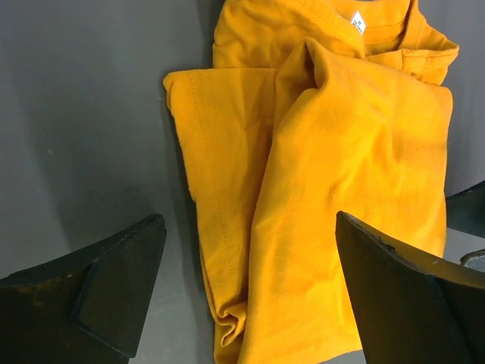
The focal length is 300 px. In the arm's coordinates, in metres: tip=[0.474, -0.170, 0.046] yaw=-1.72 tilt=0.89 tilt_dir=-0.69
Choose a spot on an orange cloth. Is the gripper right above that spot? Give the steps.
Orange cloth: pixel (318, 189)
Where the gripper would land: (241, 217)
Gap right in the image ≈ 0.041 m
Gap up in the image ≈ 0.012 m
Image right, in the arm's axes = (cos(yaw), sin(yaw)) = (cos(-1.72), sin(-1.72)) = (-0.149, -0.989)
Image up, in the arm's axes = (-sin(yaw), cos(yaw)) = (0.989, -0.149)
Move = gap right × image right + gap up × image up = 0.041 × (-0.149, -0.989) + 0.012 × (0.989, -0.149) = (0.006, -0.042) m
New position = tip + move = (0.474, -0.170) + (0.006, -0.042) = (0.480, -0.212) m
Length of the move = √(0.006² + (-0.042)²) = 0.042 m
Lined up (within 0.02 m)? 0.042 ≥ 0.02, so no
